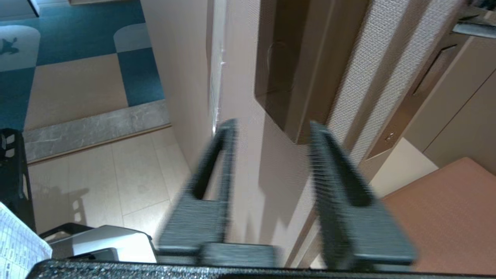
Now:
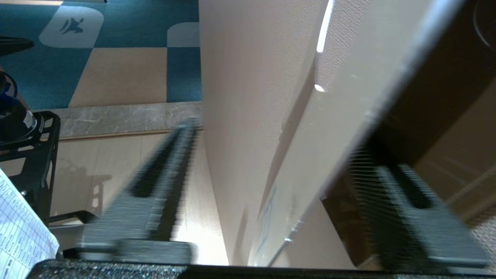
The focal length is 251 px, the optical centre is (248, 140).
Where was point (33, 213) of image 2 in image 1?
[19, 221]
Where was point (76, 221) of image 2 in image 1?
[64, 234]
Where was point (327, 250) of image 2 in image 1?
[283, 159]
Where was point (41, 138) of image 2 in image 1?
[6, 155]
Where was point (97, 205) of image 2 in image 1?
[80, 219]
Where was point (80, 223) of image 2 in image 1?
[66, 236]
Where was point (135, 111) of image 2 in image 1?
[97, 121]
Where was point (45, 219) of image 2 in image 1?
[33, 228]
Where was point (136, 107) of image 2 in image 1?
[98, 117]
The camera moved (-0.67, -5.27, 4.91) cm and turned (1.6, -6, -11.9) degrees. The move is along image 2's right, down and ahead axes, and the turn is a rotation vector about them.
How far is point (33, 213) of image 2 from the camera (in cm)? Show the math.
Match in image 1: (19, 221)
Lens distortion: small
Without the rotation = (19, 221) rotated by (-1.6, 6, 11.9) degrees = (51, 179)
Parallax in y = 179 - 213 = -34 px
Pixels from centre = 179 - 140 = 39 px
Depth = (focal length · move down - pixels from centre · move ahead) / parallax = (251 · (-5.27) - 39 · 4.91) / (-34) = (-1322.77 - 191.49) / (-34) = -1514.26 / (-34) = 44.5 cm
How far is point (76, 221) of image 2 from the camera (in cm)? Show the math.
Match in image 1: (64, 234)
Lens distortion: small
Without the rotation = (64, 234) rotated by (-1.6, 6, 11.9) degrees = (86, 200)
Parallax in y = 200 - 221 = -21 px
Pixels from centre = 200 - 140 = 60 px
Depth = (focal length · move down - pixels from centre · move ahead) / parallax = (251 · (-5.27) - 60 · 4.91) / (-21) = (-1322.77 - 294.6) / (-21) = -1617.37 / (-21) = 77.0 cm
